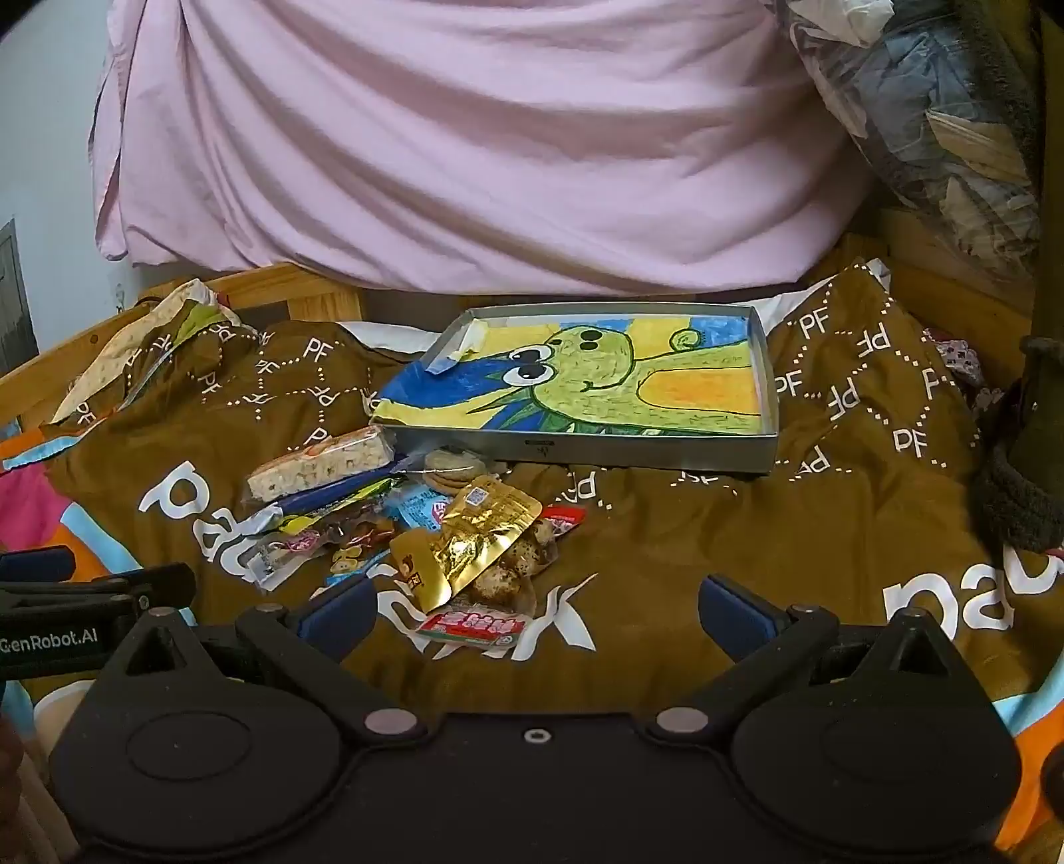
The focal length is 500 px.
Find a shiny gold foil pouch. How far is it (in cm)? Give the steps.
Location: (489, 514)
Endpoints: (406, 581), (525, 494)
Span in the image = √((525 - 406)² + (581 - 494)²) = 147 px
Actual span ≈ 10.1 cm
Distance from the camera = focal length × actual span / span in the image = 500 × 10.1 / 147 = 34.4 cm
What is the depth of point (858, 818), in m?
0.03
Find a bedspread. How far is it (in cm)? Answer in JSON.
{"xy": [858, 526], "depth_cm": 28.1}
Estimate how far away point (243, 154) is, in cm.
53.5
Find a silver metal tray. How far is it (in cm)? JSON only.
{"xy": [703, 451], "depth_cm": 35.8}
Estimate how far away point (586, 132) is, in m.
0.51
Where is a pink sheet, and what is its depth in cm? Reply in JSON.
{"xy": [419, 145], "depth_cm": 52.2}
